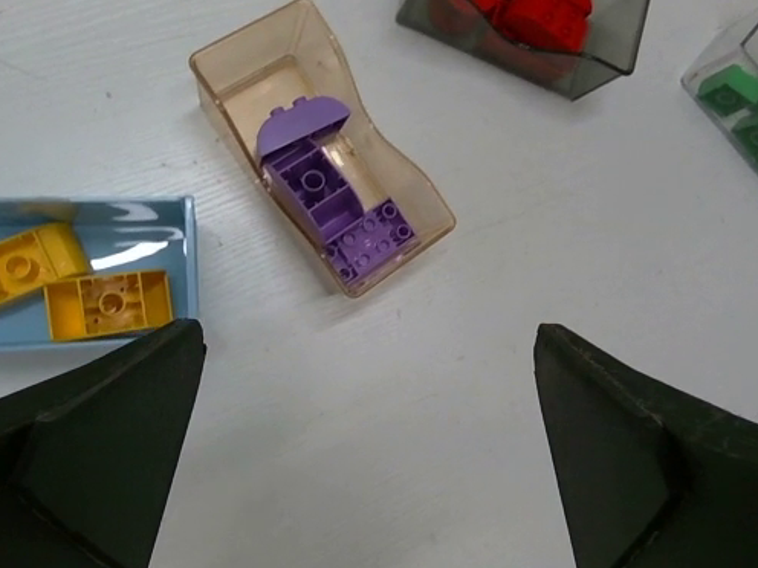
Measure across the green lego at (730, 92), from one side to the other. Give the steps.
Real size ≈ 3.5 cm
Opposite edges: (719, 71), (739, 109)
Apparent size = √((739 - 719)² + (109 - 71)²) = 43 px
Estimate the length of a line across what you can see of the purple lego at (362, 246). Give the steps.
Real size ≈ 5.5 cm
Opposite edges: (334, 267), (402, 218)
Apparent size = √((402 - 334)² + (267 - 218)²) = 84 px
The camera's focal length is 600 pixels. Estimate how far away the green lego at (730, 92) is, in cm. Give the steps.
Depth = focal length × real size / apparent size = 600 × 3.5 / 43 = 48.8 cm
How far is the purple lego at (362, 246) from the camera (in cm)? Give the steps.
Depth = focal length × real size / apparent size = 600 × 5.5 / 84 = 39.3 cm
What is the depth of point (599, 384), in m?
0.102
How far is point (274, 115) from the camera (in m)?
0.367
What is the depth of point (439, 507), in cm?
40.6
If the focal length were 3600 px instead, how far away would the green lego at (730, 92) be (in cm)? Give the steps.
Depth = focal length × real size / apparent size = 3600 × 3.5 / 43 = 293.0 cm
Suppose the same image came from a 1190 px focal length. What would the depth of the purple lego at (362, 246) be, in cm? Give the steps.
Depth = focal length × real size / apparent size = 1190 × 5.5 / 84 = 77.9 cm
